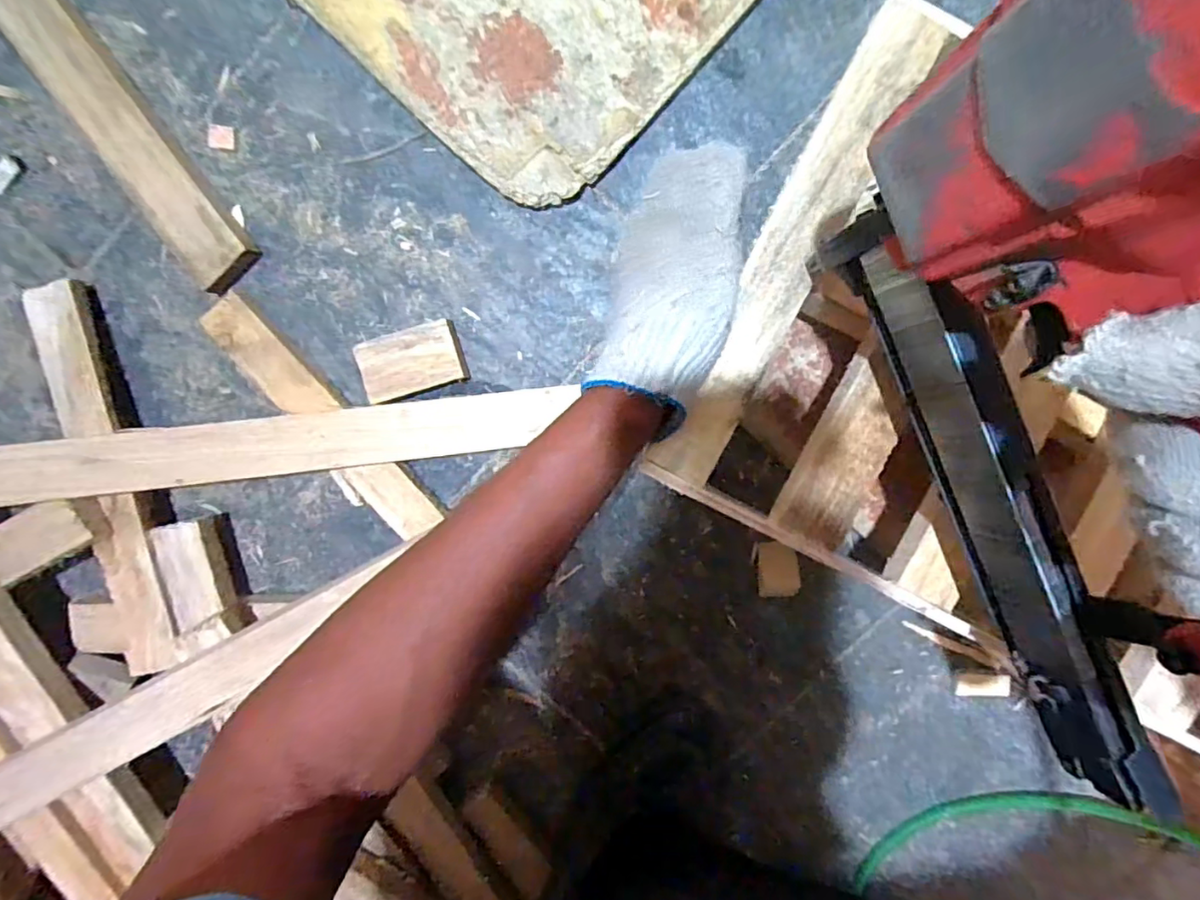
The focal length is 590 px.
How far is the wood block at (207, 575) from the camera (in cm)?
42.7
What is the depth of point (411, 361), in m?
0.402
